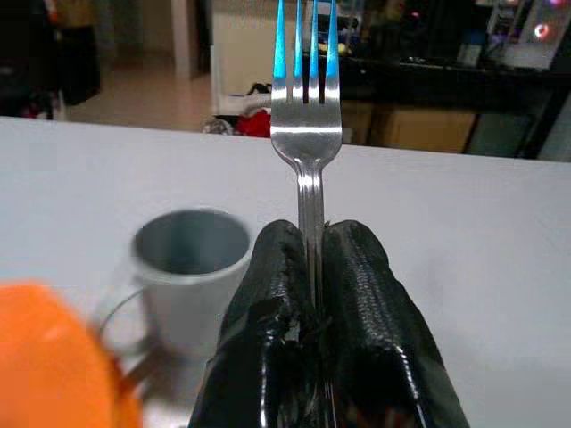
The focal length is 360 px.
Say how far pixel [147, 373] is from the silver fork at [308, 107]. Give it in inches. The silver fork at [308, 107] lies at a distance from pixel [147, 373] of about 8.5 inches.
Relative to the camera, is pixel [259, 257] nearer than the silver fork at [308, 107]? yes
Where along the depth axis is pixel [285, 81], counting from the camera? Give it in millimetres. Pixel [285, 81] has a depth from the camera of 124 millimetres.
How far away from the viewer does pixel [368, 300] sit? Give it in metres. From the viewpoint of this photo, pixel [368, 300] is 0.064 metres away.
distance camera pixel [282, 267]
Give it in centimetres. The distance from the camera to pixel [282, 267] is 7.1 centimetres.
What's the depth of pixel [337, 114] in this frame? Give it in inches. The distance between the lens and pixel [337, 114] is 4.7 inches.
